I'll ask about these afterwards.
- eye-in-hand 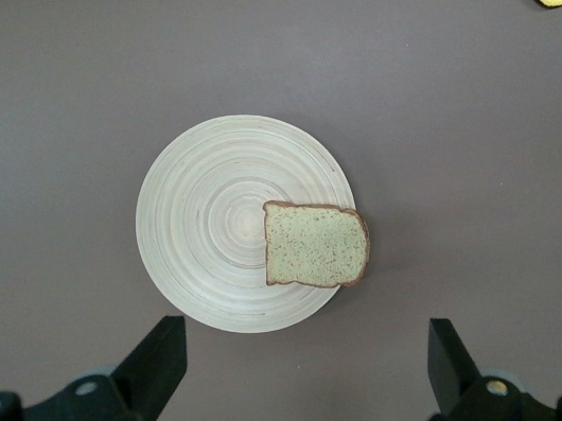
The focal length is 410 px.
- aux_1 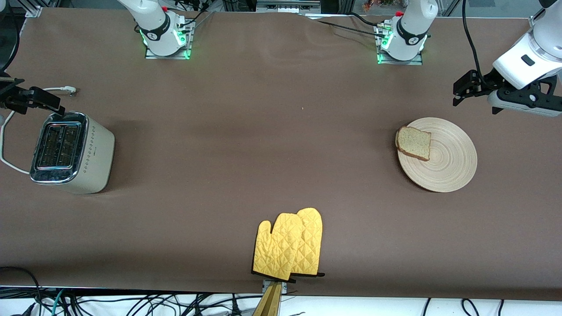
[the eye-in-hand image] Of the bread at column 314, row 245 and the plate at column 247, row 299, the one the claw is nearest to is the bread.
